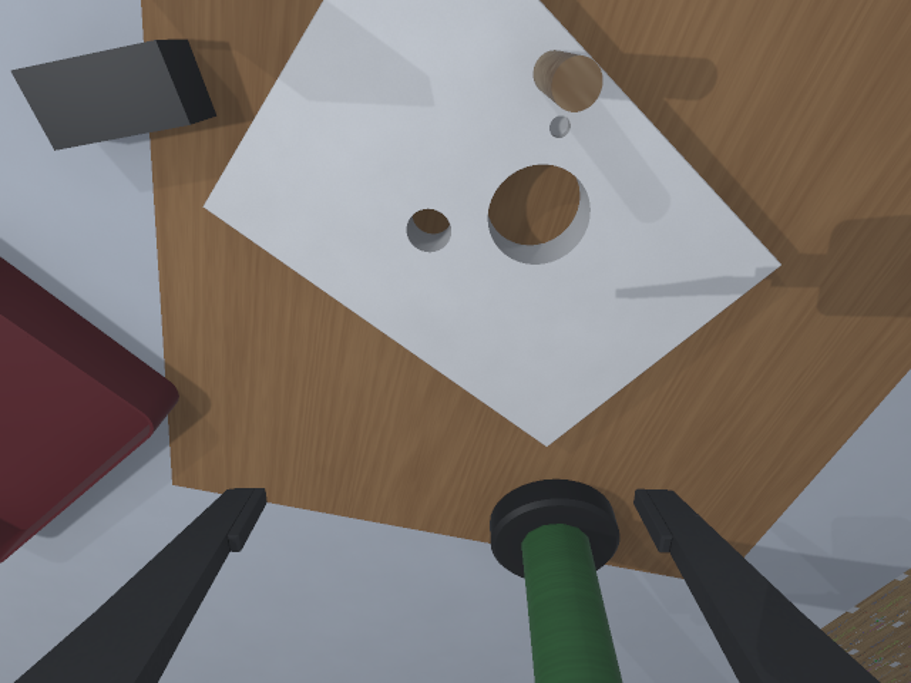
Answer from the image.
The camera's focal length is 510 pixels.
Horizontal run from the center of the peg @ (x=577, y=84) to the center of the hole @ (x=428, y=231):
8.1 cm
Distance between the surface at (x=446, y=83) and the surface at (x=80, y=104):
14.9 cm
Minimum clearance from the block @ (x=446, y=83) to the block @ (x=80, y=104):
1.9 cm
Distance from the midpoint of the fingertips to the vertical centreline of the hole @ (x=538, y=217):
3.9 cm
